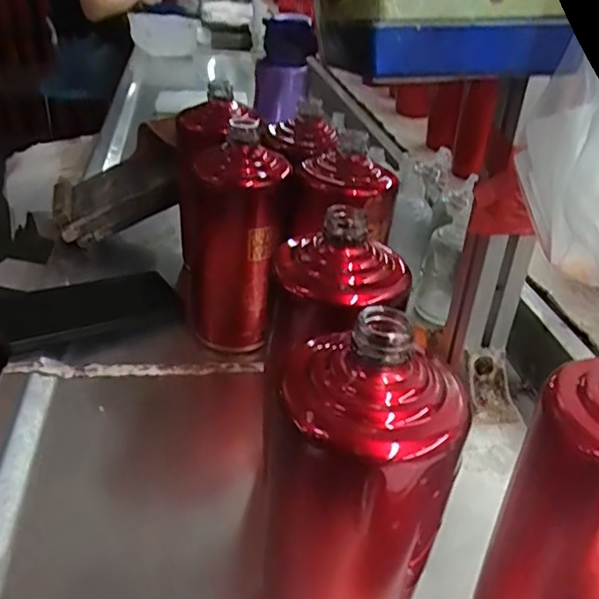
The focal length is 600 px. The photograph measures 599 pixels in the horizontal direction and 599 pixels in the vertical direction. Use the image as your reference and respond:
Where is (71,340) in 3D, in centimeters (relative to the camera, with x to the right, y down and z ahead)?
(-19.7, 3.5, 52.2)

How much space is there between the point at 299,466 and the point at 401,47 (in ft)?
0.772

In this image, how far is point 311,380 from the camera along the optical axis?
26.3cm

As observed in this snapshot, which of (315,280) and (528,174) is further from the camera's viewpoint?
(528,174)

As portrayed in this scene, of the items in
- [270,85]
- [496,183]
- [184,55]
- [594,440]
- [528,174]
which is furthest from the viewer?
[184,55]

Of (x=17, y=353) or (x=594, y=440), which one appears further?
(x=17, y=353)

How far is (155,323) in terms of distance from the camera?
1.808 ft

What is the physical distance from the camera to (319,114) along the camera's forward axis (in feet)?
1.891

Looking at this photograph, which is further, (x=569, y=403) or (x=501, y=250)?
(x=501, y=250)

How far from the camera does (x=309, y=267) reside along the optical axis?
0.351 meters

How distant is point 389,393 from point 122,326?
0.358 meters

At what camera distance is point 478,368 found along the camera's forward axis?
52.2 cm

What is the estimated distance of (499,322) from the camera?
0.511 metres

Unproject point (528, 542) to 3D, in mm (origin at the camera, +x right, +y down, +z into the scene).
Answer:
(111, 117, 291)

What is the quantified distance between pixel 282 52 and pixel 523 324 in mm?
547

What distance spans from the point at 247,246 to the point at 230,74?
168.2cm

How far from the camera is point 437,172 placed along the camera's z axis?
0.785 metres

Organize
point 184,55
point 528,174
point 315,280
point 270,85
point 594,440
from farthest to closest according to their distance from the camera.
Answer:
point 184,55
point 270,85
point 528,174
point 315,280
point 594,440

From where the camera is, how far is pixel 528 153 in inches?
15.39

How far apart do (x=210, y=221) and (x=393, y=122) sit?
81.5 cm

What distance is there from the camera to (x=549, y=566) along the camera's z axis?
28.5 cm

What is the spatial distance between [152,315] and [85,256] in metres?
0.170

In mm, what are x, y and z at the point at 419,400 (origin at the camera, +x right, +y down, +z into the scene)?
(49, 41, 247)
